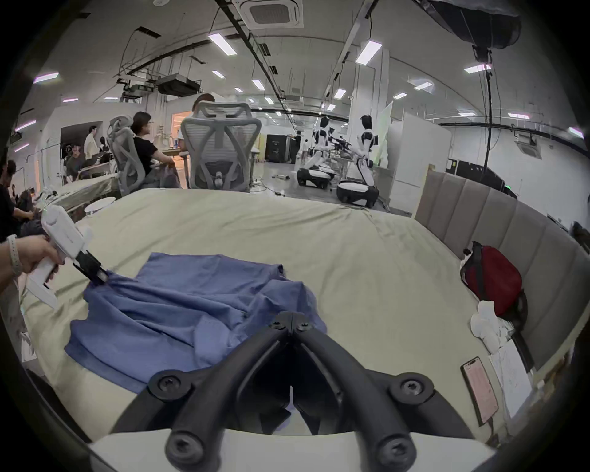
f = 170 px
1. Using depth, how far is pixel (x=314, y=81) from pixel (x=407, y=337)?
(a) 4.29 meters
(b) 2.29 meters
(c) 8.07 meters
(c)
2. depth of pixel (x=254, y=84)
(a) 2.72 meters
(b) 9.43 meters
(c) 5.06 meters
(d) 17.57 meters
(c)
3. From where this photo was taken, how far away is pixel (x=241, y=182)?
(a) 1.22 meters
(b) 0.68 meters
(a)
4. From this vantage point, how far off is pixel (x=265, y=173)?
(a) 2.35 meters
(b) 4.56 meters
(b)
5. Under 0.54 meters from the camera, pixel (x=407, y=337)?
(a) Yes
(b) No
(a)
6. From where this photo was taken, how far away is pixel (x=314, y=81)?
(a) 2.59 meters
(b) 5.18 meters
(b)
